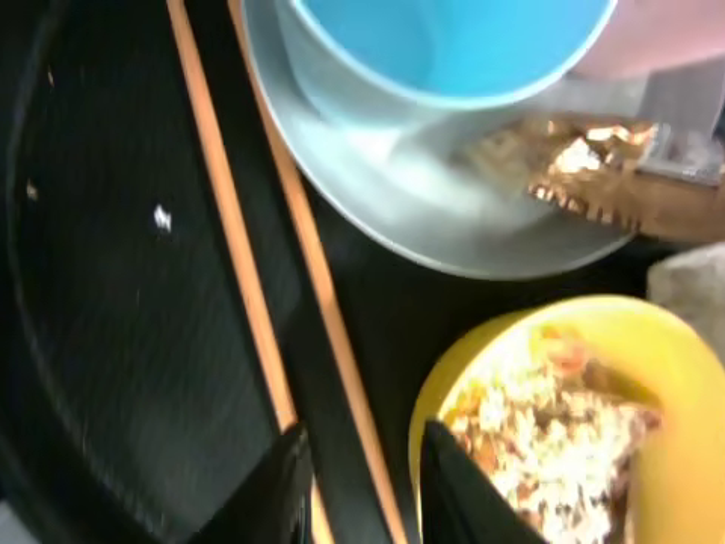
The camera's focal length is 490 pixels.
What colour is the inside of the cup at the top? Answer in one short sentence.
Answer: The inside of the cup is light blue.
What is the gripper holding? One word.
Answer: Nothing.
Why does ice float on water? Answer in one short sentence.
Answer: Ice floats because it is less dense than liquid water.
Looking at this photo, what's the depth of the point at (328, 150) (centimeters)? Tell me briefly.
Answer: Approximately 17.2cm.
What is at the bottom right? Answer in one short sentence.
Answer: It is a yellow bowl with food in it.
